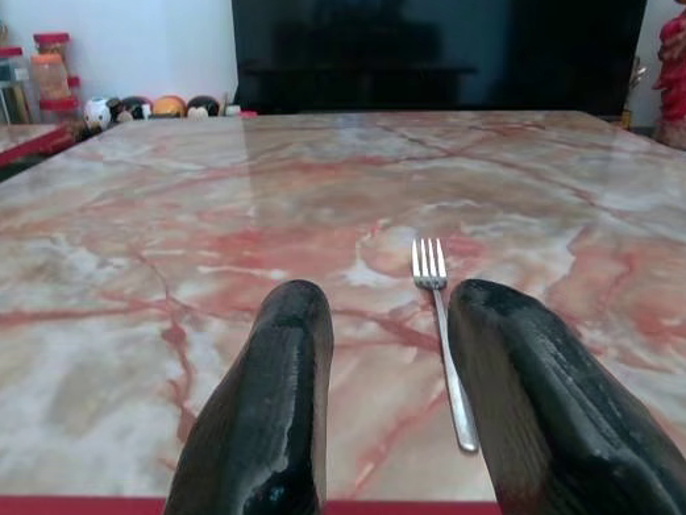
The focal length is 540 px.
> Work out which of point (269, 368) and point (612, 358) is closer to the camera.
Point (269, 368).
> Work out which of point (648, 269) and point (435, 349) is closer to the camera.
Point (435, 349).
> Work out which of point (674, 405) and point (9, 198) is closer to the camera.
Point (674, 405).
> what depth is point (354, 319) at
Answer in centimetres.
Roughly 32.2 cm.
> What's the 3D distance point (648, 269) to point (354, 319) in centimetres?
Roughly 22.0 cm.
